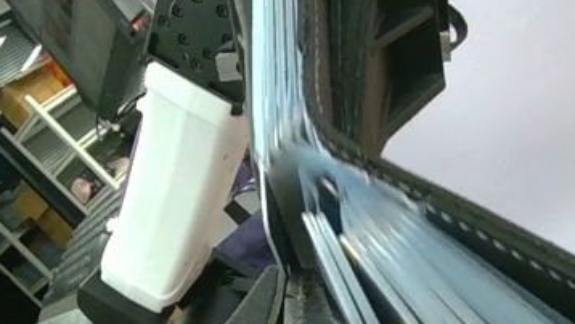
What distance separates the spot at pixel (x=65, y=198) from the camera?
Around 174.9 inches.
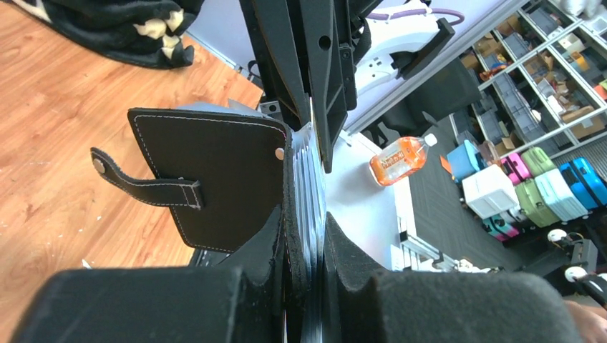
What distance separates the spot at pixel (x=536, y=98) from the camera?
Around 165.8 inches.
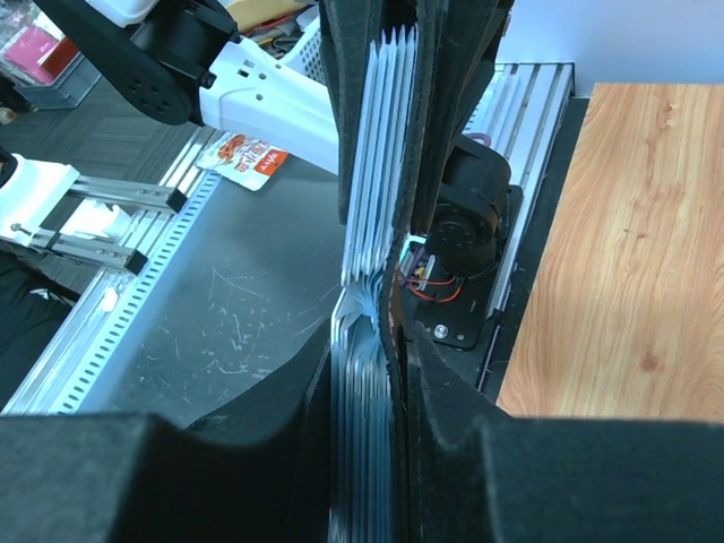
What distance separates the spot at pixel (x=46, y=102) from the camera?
Around 124.3 inches.
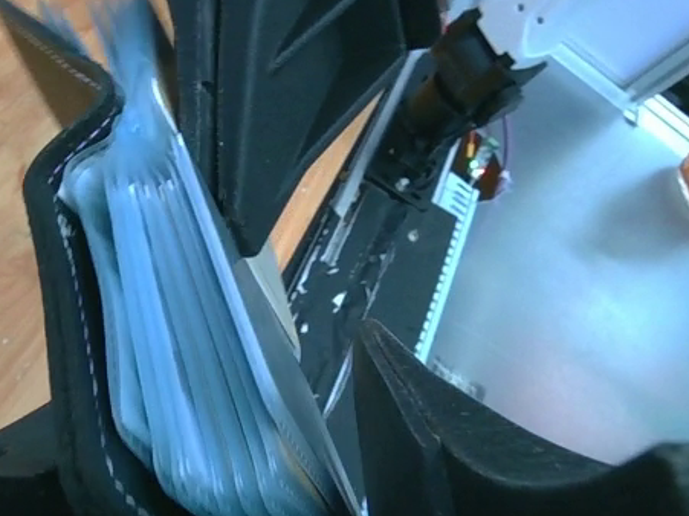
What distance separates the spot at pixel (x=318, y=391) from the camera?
Around 20.1 inches.
